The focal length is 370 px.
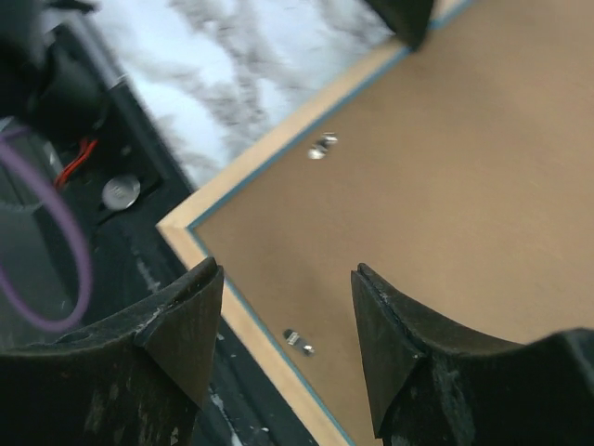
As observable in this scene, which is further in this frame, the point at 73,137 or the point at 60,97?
the point at 73,137

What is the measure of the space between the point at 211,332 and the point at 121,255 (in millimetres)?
190

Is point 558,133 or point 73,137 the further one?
point 73,137

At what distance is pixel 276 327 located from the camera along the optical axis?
0.791 ft

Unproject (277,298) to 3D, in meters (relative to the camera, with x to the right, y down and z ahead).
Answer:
(-0.015, 0.049, 0.244)

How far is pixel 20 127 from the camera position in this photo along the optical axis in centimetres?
32.8

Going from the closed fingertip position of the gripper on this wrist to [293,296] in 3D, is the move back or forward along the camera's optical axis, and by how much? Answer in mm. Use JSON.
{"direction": "forward", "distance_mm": 95}

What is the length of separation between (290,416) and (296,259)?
0.106 m

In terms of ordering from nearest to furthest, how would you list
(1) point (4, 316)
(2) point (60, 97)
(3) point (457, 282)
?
(3) point (457, 282), (2) point (60, 97), (1) point (4, 316)

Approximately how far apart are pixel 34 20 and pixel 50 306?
0.201 meters

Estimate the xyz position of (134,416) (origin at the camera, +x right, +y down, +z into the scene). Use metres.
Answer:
(-0.033, 0.038, 0.071)

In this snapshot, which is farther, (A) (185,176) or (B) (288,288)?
(A) (185,176)

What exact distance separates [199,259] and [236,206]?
0.045m

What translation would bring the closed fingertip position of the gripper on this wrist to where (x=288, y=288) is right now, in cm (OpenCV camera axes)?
(-0.2, 2.3, 9.6)

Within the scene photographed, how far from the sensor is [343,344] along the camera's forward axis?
239mm

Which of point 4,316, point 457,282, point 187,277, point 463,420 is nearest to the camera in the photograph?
point 463,420

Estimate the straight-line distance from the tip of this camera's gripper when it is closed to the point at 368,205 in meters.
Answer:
0.115

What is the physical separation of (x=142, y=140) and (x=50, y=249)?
0.116 metres

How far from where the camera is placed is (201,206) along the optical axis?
0.815ft

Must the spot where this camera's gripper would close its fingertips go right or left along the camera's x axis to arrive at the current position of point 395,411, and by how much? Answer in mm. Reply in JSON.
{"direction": "right", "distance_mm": 27}

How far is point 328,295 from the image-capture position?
243 millimetres

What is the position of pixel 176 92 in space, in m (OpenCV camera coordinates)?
(-0.107, -0.115, 0.313)

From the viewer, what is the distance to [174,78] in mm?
317

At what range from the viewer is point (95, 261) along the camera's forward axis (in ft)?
0.938

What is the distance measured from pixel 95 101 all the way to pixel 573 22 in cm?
36.2

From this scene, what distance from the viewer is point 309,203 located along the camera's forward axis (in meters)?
0.251

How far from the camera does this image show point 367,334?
0.372ft
